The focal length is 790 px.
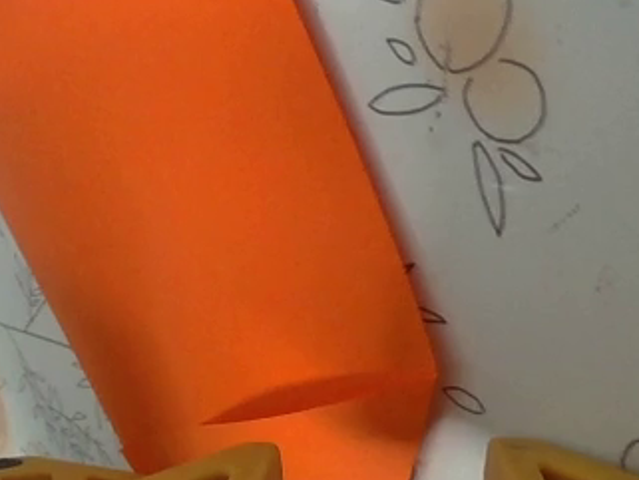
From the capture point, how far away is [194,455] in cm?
14.8

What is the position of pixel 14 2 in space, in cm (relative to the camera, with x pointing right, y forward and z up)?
(-5.6, 14.6, 4.4)

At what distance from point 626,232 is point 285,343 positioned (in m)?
0.056

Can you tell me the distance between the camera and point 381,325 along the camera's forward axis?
10.0 cm

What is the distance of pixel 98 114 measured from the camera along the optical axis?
0.441ft

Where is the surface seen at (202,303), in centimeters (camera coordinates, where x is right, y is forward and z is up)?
(-1.9, 12.8, -1.0)

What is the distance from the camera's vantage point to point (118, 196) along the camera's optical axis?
5.42 inches

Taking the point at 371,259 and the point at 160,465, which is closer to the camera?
the point at 371,259

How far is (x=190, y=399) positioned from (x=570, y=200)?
0.086 m

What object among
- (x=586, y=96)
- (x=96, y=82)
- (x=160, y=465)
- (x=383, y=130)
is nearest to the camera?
(x=586, y=96)

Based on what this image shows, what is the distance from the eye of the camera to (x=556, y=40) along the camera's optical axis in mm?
73

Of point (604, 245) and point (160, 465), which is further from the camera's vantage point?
point (160, 465)

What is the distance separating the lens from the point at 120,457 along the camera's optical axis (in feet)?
0.584

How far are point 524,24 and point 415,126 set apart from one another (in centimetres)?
1.9

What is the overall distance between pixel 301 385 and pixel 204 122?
0.040 metres

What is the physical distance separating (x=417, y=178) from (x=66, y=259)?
9.6 cm

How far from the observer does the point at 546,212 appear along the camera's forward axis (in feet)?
0.259

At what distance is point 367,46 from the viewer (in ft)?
0.298

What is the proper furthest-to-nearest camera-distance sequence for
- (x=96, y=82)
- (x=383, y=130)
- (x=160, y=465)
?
(x=160, y=465)
(x=96, y=82)
(x=383, y=130)

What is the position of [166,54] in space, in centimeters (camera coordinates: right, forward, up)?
(-2.2, 11.6, 2.7)

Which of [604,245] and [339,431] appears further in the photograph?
[339,431]

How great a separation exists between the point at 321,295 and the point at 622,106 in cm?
5.0

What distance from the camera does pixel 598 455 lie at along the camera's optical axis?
0.273ft
